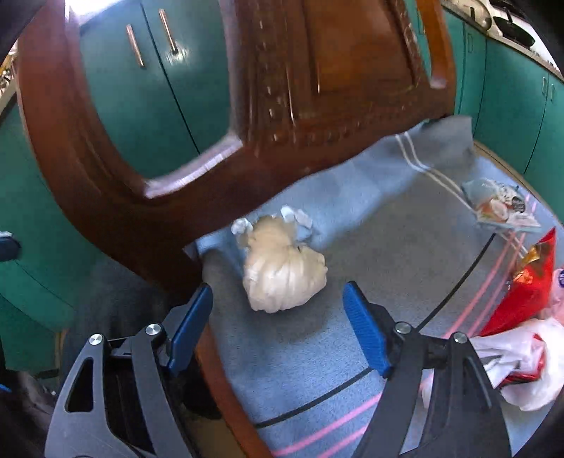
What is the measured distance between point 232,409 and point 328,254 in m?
0.140

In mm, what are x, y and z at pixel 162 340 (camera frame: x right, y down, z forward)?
(-44, 43, 66)

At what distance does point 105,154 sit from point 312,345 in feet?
0.530

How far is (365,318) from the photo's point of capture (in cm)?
7.9

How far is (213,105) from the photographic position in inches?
13.76

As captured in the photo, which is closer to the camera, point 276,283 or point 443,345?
point 443,345

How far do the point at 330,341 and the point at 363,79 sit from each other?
6.90 inches

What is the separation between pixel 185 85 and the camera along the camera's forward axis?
29.8cm

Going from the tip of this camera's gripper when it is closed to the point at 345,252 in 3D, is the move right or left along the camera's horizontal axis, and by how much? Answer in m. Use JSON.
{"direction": "right", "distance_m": 0.052}

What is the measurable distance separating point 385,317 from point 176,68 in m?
0.429

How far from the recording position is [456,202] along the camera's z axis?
172 mm

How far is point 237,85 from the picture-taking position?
86mm

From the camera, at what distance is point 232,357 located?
11.3cm

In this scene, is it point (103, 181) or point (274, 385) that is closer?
point (103, 181)

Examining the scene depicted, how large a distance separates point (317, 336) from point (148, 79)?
43.4 centimetres

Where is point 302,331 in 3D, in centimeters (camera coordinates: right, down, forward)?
(1.6, 6.9, 13.5)

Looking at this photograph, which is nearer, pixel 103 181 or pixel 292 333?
pixel 103 181

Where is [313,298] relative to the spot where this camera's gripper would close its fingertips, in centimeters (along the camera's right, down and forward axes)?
(2.4, 1.4, 2.0)

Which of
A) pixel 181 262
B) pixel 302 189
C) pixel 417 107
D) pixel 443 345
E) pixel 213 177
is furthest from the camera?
pixel 302 189

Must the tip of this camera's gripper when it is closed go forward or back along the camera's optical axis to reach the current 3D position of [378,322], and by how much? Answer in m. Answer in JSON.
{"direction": "back", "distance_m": 0.055}

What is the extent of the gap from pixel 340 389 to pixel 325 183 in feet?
0.612

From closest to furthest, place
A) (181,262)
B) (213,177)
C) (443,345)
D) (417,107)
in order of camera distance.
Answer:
(443,345) → (213,177) → (181,262) → (417,107)

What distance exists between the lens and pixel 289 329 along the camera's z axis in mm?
137

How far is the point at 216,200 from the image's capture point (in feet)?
0.357

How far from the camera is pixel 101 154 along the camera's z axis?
7.0cm

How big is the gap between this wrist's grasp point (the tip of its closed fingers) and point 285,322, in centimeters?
3.0

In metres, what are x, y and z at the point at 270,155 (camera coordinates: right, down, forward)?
(-0.004, -0.038, 0.109)
